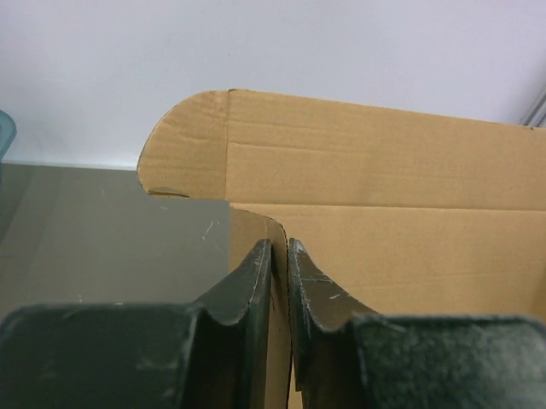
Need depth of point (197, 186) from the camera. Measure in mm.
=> 168
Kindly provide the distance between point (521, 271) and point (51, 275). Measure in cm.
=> 42.6
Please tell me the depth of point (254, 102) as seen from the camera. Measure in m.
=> 0.170
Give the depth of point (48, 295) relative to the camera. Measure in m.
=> 0.319
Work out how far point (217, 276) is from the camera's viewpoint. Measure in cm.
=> 38.5
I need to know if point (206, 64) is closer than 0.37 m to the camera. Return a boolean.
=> false
